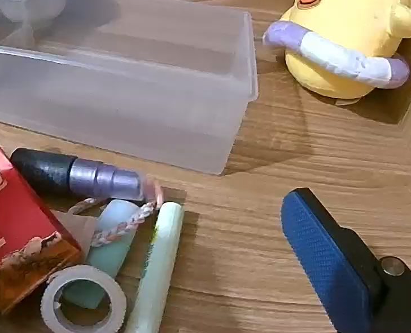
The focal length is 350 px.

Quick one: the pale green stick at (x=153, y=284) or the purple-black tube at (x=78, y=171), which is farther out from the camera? purple-black tube
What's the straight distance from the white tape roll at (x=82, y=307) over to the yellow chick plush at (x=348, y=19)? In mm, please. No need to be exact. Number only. 308
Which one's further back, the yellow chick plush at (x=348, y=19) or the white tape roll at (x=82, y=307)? yellow chick plush
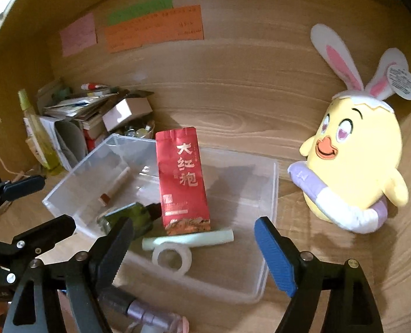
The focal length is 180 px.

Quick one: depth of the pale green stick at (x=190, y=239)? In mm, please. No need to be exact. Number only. 196
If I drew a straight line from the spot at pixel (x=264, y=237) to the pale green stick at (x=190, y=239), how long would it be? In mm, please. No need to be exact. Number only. 120
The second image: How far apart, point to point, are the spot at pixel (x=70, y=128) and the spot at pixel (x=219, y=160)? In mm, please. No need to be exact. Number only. 284
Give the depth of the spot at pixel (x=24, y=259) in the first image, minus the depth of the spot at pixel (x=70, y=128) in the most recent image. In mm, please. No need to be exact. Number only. -125
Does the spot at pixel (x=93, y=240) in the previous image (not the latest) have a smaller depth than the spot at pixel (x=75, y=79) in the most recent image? yes
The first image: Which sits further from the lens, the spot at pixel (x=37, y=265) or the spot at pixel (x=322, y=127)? spot at pixel (x=322, y=127)
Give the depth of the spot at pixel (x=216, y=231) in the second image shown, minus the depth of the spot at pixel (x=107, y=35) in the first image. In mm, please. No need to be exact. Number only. -146
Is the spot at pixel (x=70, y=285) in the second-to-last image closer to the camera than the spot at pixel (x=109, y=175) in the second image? yes
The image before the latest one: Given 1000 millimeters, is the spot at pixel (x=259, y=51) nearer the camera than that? yes
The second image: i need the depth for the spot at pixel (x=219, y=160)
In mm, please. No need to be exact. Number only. 236
